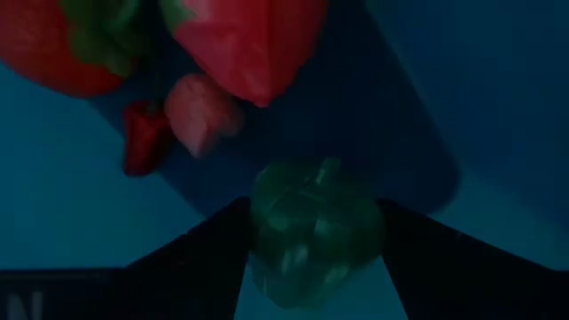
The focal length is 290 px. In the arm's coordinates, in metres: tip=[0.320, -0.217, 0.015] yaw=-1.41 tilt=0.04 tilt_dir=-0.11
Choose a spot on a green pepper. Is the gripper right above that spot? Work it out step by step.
Green pepper: at (313, 228)
Spot straight below the gripper: (313, 212)
Error right in the picture ≈ -0.003 m
Error up in the picture ≈ 0.008 m, ignoring height (the point only appears below the landing spot because of the viewpoint)
Picture right, in the arm's axes = (cos(yaw), sin(yaw)) = (cos(-1.41), sin(-1.41)) = (0.160, -0.987)
Picture up, in the arm's axes = (-sin(yaw), cos(yaw)) = (0.987, 0.160)
Move = error right × picture right + error up × picture up = -0.003 × (0.160, -0.987) + 0.008 × (0.987, 0.160) = (0.007, 0.004) m
Goal = tip + move = (0.320, -0.217) + (0.007, 0.004) = (0.327, -0.213) m
Distance to move = √(0.007² + 0.004²) = 0.008 m
Lined up (within 0.02 m)? 0.008 < 0.02, so yes
